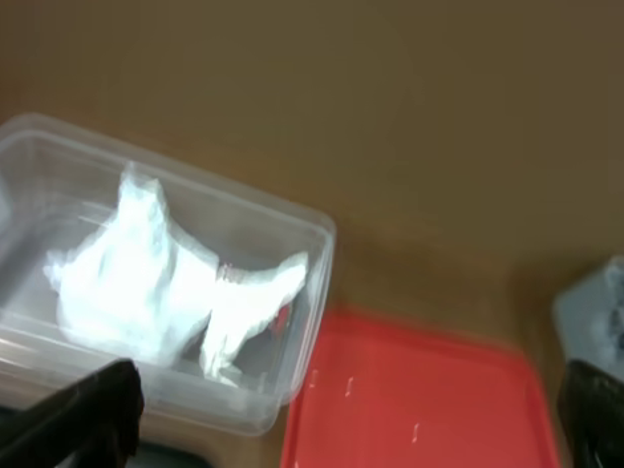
How far in front of the tool tip does the red tray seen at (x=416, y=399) sit along the approach axis, ignoring sideways offset, in meters? Answer in JSON.
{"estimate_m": 0.27}

the move, not forward, that aims the claw at the red tray, in meters? Answer in JSON. Positive means right and down.
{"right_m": 0.07, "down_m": 0.30}

